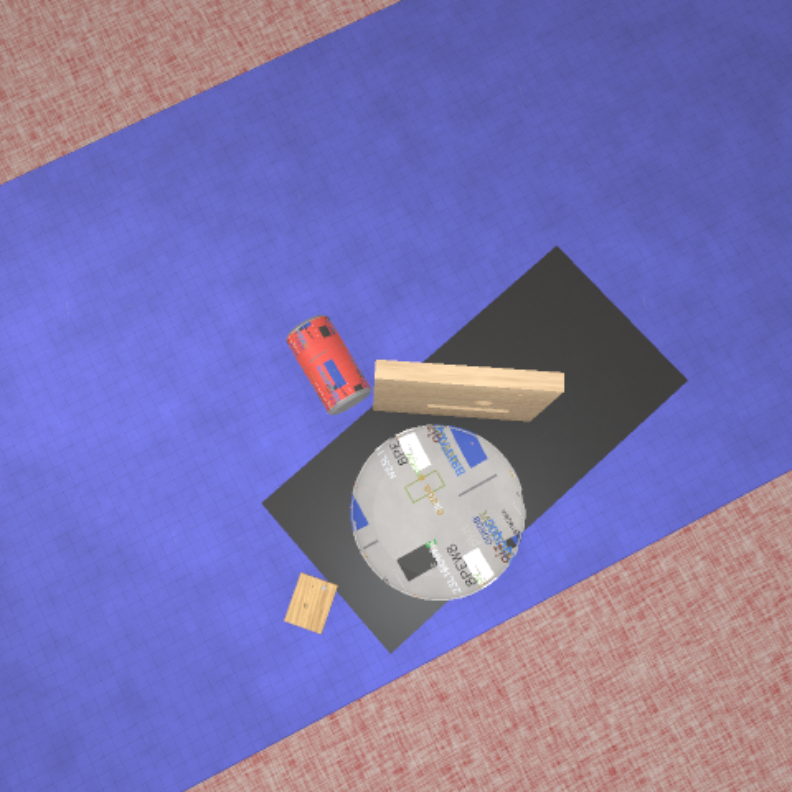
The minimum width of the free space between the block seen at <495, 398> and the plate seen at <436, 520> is 0.016 meters.
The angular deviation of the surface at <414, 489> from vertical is 90°.
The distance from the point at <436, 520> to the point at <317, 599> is 0.188 meters.
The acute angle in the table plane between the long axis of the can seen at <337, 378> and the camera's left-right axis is 59°.
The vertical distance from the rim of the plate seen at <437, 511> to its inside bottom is 0.018 meters.
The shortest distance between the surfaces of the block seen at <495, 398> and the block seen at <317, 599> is 0.235 meters.
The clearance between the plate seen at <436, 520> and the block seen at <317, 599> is 0.047 meters.
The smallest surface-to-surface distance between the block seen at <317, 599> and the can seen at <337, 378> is 0.209 meters.
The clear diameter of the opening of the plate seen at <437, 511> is 0.226 meters.
